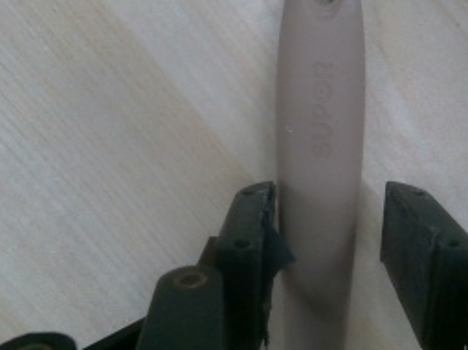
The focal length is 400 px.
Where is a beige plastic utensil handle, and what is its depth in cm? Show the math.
Pixel: (322, 26)
Endpoints: (279, 185), (358, 185)
Apparent size = 358 - 279 = 79 px
True size: about 1.9 cm
Distance = focal length * true size / apparent size = 400 * 1.9 / 79 = 9.6 cm
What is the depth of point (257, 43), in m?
0.119
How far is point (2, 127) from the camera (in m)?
0.116
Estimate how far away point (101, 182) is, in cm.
12.0
